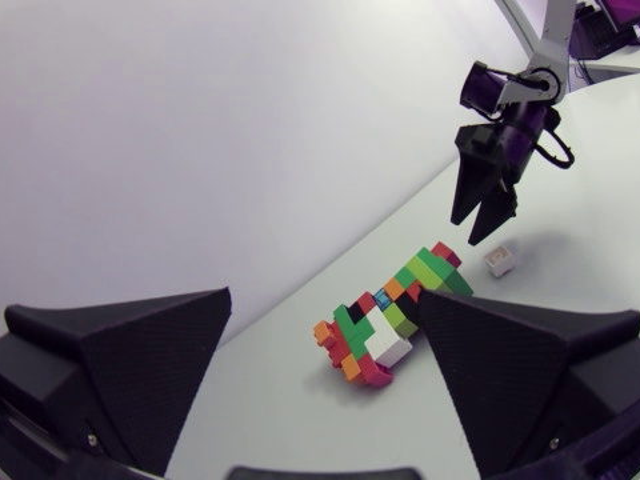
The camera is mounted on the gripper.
distance camera to the point at 298,247: 730 mm
distance camera to the point at 354,452: 253 mm
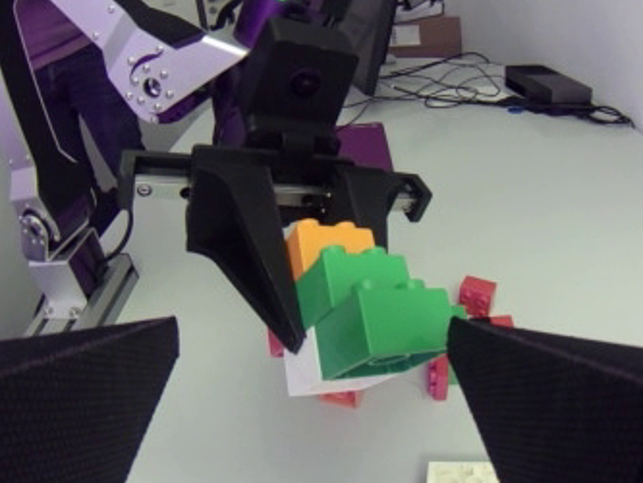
distance camera to the point at 62,340: 68 mm
distance camera to the point at 112,300: 452 mm
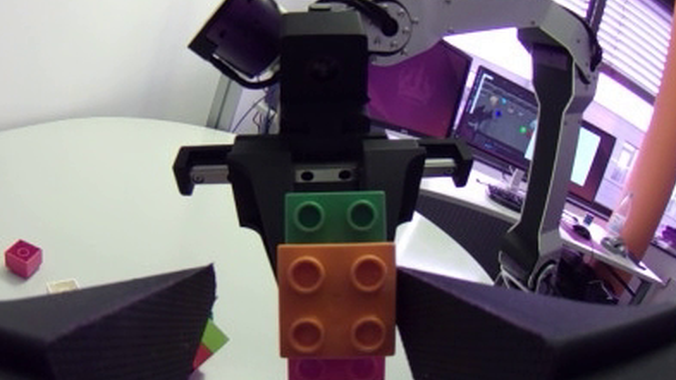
distance camera to the point at 135,207: 513 mm
distance camera to the point at 264,274: 490 mm
